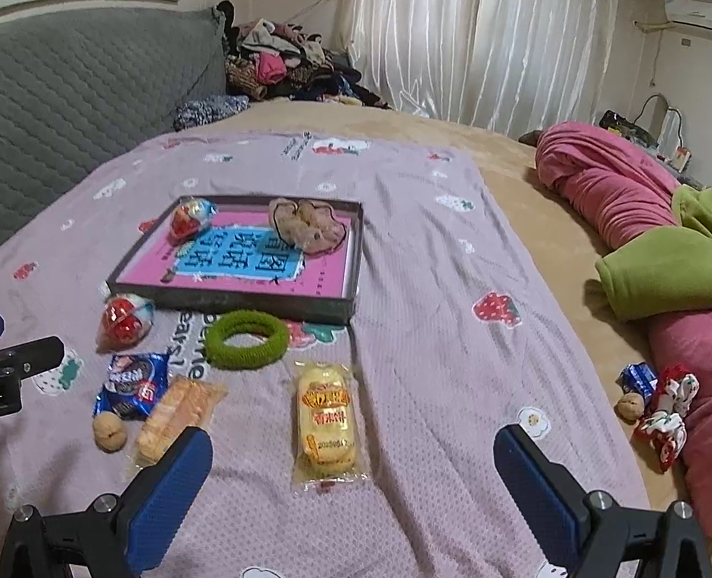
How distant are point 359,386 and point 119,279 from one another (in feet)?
1.08

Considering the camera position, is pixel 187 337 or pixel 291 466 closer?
pixel 291 466

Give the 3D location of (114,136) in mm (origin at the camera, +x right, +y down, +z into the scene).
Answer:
(-760, -517, 805)

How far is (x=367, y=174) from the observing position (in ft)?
2.20

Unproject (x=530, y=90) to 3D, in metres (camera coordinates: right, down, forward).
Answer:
(1.395, -1.668, 2.166)

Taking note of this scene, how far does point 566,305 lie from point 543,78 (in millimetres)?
2719

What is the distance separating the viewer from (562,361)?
1.076 feet

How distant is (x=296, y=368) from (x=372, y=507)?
13.9cm

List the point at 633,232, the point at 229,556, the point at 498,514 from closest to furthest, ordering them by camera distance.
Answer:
the point at 229,556, the point at 498,514, the point at 633,232

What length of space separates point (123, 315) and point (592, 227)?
0.93m

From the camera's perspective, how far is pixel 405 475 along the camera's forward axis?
0.22m

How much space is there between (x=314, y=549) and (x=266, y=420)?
0.354 feet

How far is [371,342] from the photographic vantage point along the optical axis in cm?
32.6

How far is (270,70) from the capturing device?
1476 mm

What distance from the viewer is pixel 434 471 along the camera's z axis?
224 millimetres

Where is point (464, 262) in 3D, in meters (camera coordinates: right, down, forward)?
(0.150, -0.039, 0.458)

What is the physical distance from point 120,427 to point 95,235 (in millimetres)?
409

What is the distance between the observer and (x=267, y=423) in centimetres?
24.4

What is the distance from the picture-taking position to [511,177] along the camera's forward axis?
86.6cm

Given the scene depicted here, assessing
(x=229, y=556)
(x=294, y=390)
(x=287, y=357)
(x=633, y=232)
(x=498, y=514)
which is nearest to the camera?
(x=229, y=556)

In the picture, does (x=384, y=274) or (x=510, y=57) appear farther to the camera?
(x=510, y=57)

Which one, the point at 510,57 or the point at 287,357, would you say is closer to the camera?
the point at 287,357

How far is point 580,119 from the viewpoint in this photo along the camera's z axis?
88.89 inches
